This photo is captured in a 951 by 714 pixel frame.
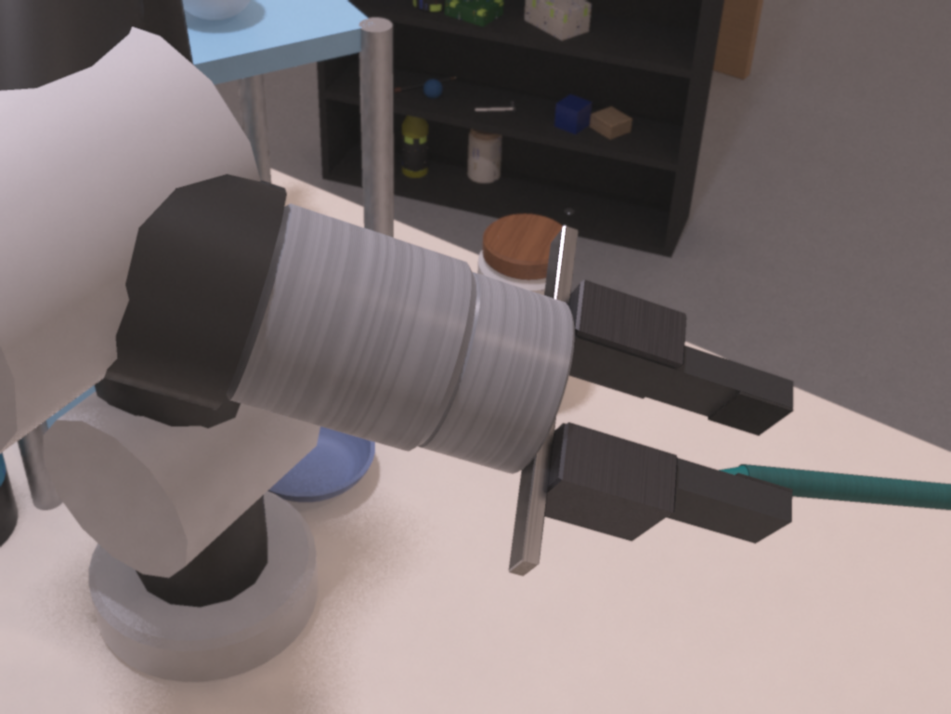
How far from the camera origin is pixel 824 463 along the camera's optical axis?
87.4 centimetres

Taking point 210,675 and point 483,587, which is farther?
point 483,587

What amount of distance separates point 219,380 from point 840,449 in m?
0.59

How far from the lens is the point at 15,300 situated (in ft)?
1.14

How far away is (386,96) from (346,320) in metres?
0.40

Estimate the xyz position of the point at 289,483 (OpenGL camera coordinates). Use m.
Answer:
(-0.120, -0.082, -0.836)

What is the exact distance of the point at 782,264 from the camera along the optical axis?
2.66 metres

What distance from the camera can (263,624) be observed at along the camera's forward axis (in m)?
0.71

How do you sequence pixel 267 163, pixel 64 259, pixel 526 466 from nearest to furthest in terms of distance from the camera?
1. pixel 64 259
2. pixel 526 466
3. pixel 267 163

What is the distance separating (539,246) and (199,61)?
9.57 inches

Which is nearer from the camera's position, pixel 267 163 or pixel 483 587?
pixel 483 587

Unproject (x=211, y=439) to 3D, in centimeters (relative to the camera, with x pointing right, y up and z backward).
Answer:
(-13.1, -4.1, -64.3)

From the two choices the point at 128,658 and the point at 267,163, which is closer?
the point at 128,658

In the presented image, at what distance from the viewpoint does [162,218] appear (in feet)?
1.25

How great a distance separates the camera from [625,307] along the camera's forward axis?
45.8 cm

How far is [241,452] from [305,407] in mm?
253

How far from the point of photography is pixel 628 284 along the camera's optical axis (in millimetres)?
2590

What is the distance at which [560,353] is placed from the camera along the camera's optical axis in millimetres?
420

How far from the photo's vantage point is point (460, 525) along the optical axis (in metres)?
0.82

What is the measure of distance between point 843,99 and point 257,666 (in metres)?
2.83

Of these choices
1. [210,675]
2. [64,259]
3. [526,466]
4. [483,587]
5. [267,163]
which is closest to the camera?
[64,259]

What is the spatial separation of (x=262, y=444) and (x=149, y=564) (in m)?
0.09

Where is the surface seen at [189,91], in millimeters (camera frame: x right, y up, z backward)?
(-88, 82, -399)
